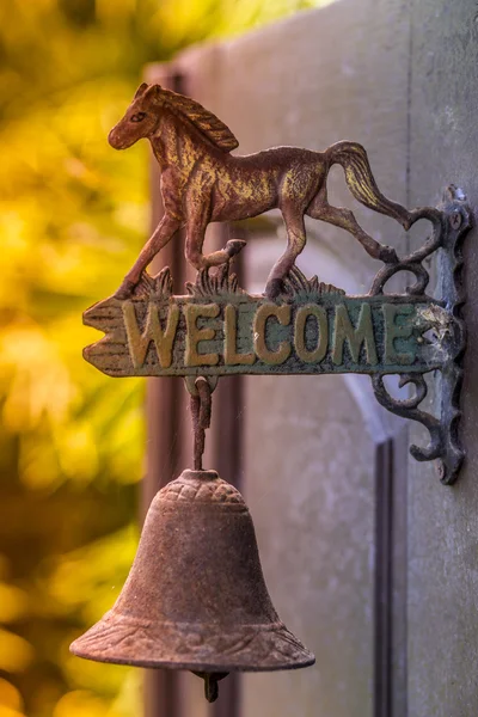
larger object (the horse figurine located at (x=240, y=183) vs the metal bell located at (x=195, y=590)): the horse figurine
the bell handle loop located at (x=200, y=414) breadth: 0.3 inches
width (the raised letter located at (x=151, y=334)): 1.2 inches
